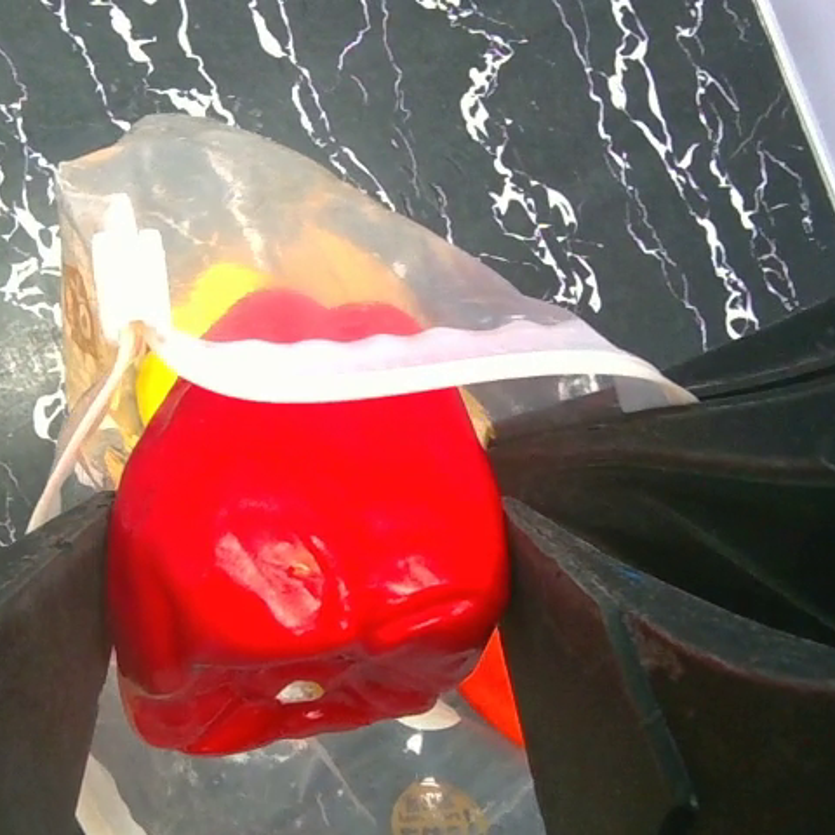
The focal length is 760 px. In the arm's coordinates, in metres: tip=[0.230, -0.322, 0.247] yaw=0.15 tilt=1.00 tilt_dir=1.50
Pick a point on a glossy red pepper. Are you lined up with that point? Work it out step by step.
Glossy red pepper: at (307, 587)
Going straight down, the gripper lands at: (305, 514)
Offset right in the picture ≈ -0.013 m
Offset up in the picture ≈ -0.009 m
Picture right, in the arm's axes = (cos(yaw), sin(yaw)) = (cos(0.15), sin(0.15)) = (0.989, 0.149)
Picture up, in the arm's axes = (-sin(yaw), cos(yaw)) = (-0.149, 0.989)
Move = offset right × picture right + offset up × picture up = -0.013 × (0.989, 0.149) + (-0.009) × (-0.149, 0.989) = (-0.012, -0.011) m
Goal = tip + move = (0.230, -0.322) + (-0.012, -0.011) = (0.218, -0.333) m
Length of the move = √((-0.012)² + (-0.011)²) = 0.016 m
Lined up (within 0.02 m)? 0.016 < 0.02, so yes
